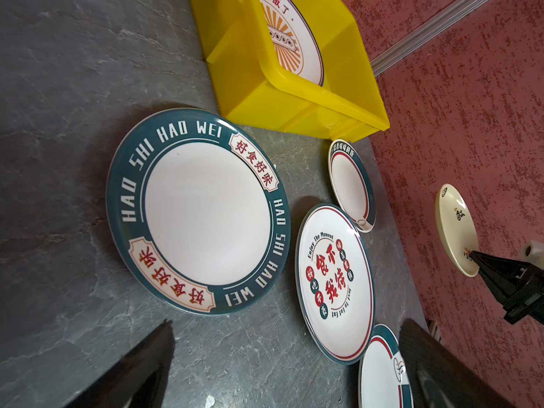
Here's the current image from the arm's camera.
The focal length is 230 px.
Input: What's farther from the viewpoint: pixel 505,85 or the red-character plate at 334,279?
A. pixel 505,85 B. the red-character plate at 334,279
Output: A
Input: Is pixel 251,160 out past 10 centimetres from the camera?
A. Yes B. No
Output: A
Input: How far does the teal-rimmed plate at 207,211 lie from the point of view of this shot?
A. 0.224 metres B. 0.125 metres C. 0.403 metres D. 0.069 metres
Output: A
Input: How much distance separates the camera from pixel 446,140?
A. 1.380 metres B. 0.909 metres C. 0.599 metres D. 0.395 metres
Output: C
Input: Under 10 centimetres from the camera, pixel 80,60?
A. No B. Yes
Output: A
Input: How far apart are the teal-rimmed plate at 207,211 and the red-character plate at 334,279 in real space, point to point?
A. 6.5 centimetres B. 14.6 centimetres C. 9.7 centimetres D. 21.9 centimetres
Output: D
